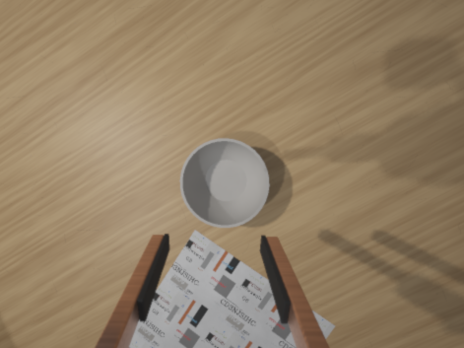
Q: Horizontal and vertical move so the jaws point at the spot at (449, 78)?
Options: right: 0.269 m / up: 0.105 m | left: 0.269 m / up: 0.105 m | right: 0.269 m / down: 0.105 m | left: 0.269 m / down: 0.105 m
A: right: 0.269 m / up: 0.105 m
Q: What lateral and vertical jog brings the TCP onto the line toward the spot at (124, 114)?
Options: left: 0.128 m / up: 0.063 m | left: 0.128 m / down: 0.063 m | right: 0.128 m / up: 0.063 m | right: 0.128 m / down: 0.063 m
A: left: 0.128 m / up: 0.063 m
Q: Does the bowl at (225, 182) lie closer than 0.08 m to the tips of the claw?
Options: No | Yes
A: No
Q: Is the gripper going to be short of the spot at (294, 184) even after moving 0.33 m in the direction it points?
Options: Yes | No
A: No
